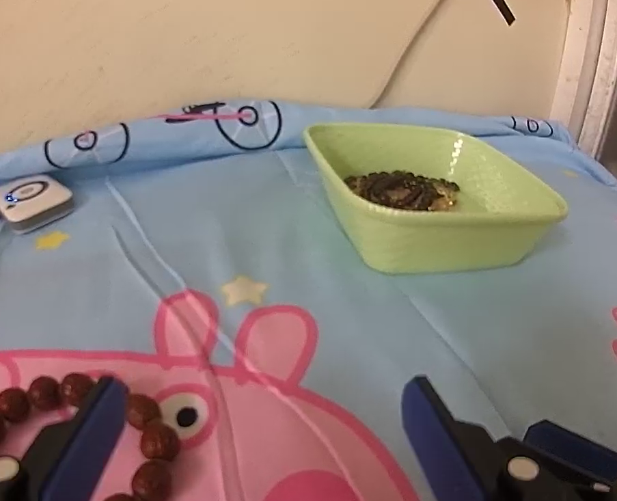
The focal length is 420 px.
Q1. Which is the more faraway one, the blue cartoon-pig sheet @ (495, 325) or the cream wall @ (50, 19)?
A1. the cream wall

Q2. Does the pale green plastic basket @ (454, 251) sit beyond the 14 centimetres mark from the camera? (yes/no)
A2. yes

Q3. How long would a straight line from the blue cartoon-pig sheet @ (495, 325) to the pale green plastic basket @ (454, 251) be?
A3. 5.4 centimetres

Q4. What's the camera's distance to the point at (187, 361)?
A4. 19.6 centimetres

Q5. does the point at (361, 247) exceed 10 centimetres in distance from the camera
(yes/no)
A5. yes

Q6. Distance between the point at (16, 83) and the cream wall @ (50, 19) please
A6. 6.9 centimetres

